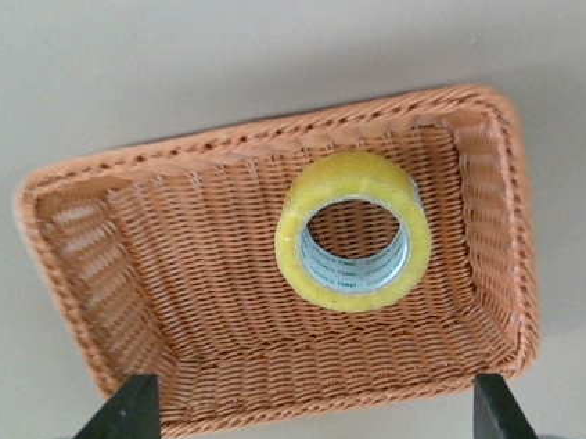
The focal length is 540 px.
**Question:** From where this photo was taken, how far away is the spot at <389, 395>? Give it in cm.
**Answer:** About 42.1 centimetres

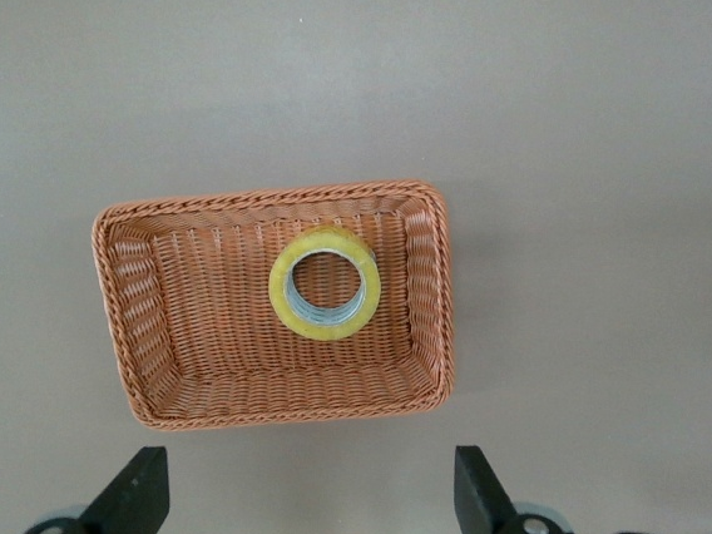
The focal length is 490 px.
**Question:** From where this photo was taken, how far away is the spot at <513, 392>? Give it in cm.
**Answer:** About 56.8 centimetres

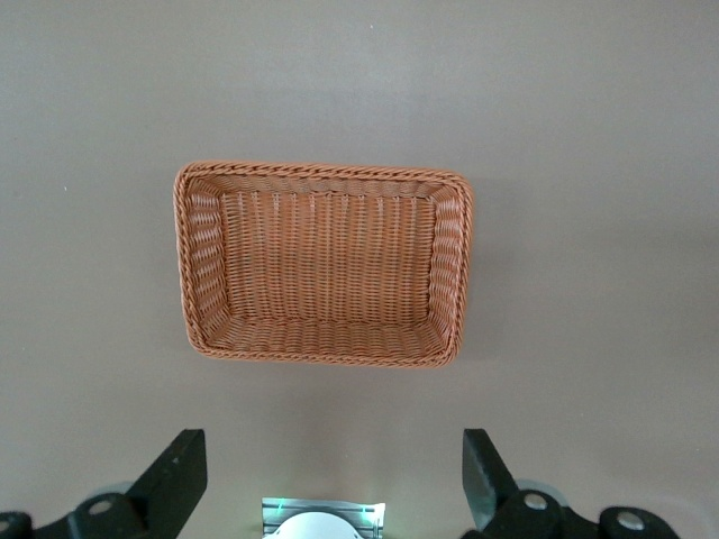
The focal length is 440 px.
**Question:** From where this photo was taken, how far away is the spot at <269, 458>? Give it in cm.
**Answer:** About 64.8 centimetres

